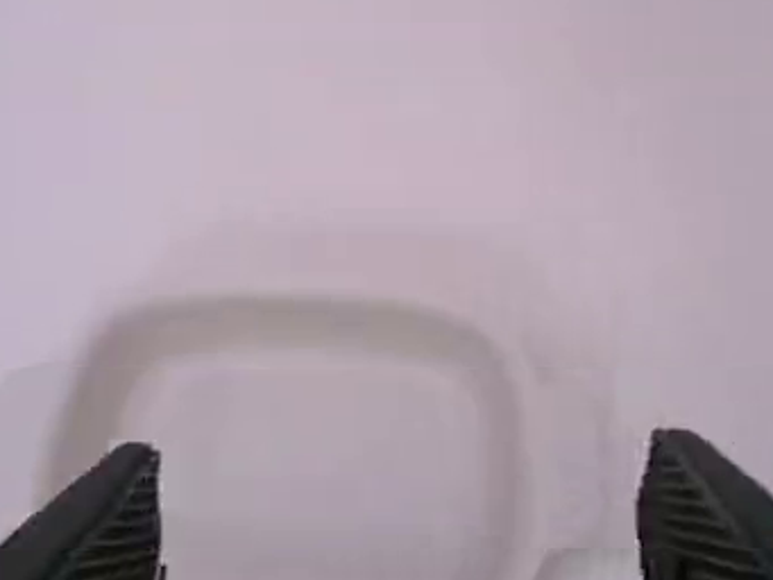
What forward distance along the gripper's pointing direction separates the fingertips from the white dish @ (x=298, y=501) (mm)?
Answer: about 195 mm
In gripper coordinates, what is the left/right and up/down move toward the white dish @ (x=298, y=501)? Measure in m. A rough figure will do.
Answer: left by 0.04 m, down by 0.21 m
